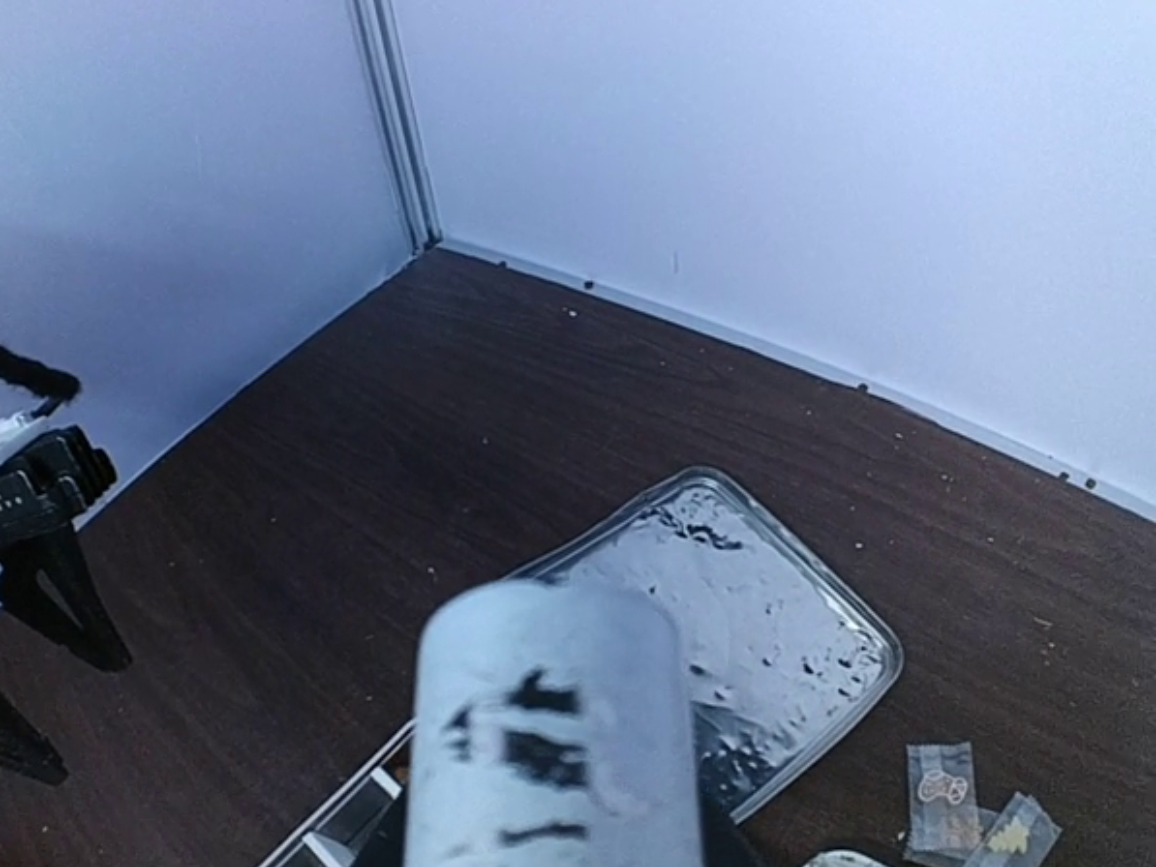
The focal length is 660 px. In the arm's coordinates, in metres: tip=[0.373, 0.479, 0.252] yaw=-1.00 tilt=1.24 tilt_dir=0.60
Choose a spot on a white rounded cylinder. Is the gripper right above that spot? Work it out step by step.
White rounded cylinder: pixel (550, 749)
Going straight down, the gripper lands at: (556, 772)
Error right in the image: about 0.003 m
Error up in the image: about -0.005 m, after correcting for the viewing angle (in raw pixels, the point is above the landing spot)
Image right, in the arm's axes = (cos(yaw), sin(yaw)) = (cos(-1.00), sin(-1.00)) = (0.540, -0.841)
Image up, in the arm's axes = (-sin(yaw), cos(yaw)) = (0.841, 0.540)
Move = error right * image right + error up * image up = 0.003 * (0.540, -0.841) + (-0.005) * (0.841, 0.540) = (-0.003, -0.005) m
Goal = tip + move = (0.373, 0.479) + (-0.003, -0.005) = (0.370, 0.474) m
Distance to move = sqrt((-0.003)^2 + (-0.005)^2) = 0.006 m
Lined up (within 0.02 m)? 0.006 < 0.02, so yes
